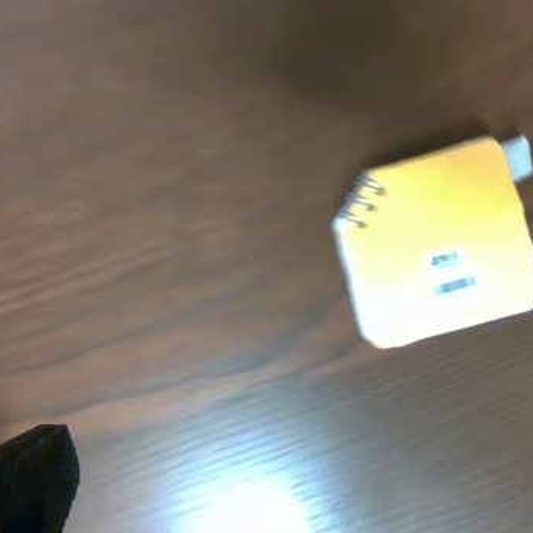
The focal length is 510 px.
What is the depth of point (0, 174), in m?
0.245
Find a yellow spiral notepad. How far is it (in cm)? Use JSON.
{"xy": [437, 255], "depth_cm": 22.5}
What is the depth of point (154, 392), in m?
0.248
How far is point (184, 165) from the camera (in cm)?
24.3
